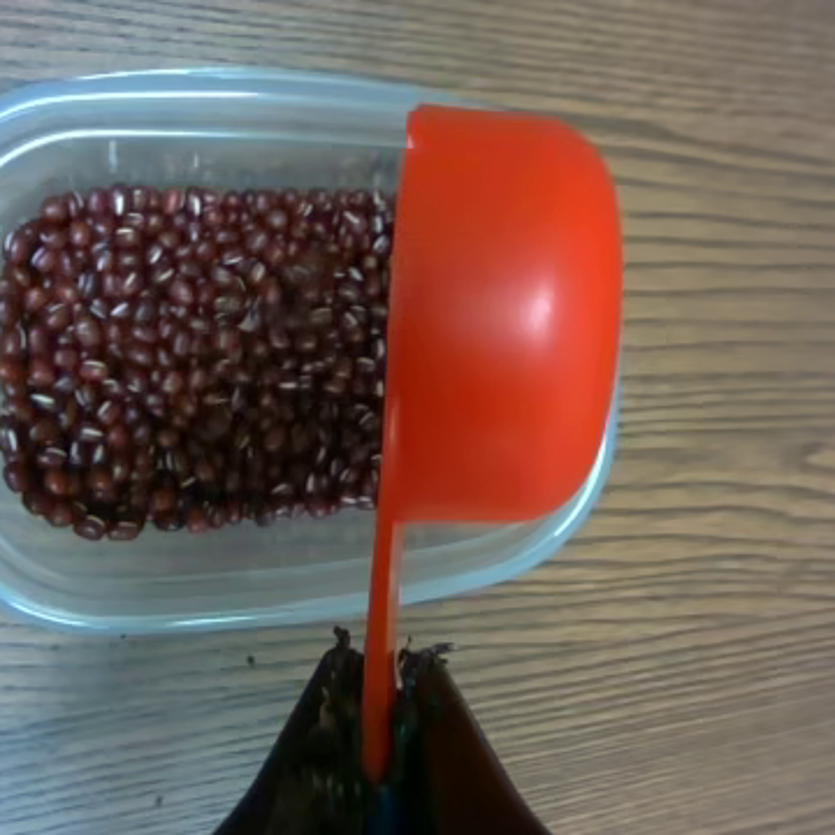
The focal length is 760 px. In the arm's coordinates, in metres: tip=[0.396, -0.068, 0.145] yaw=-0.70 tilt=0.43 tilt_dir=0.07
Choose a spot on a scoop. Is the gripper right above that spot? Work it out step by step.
Scoop: at (506, 263)
Where the gripper would land: (264, 485)
Gap right in the image ≈ 0.014 m
Gap up in the image ≈ 0.053 m
Image right, in the arm's axes = (cos(yaw), sin(yaw)) = (cos(-0.70), sin(-0.70)) = (0.765, -0.644)
Image up, in the arm's axes = (-sin(yaw), cos(yaw)) = (0.644, 0.765)
Move = gap right × image right + gap up × image up = 0.014 × (0.765, -0.644) + 0.053 × (0.644, 0.765) = (0.045, 0.032) m
New position = tip + move = (0.396, -0.068) + (0.045, 0.032) = (0.441, -0.036) m
Distance to move = √(0.045² + 0.032²) = 0.055 m
Lined up (within 0.02 m)? 0.055 ≥ 0.02, so no
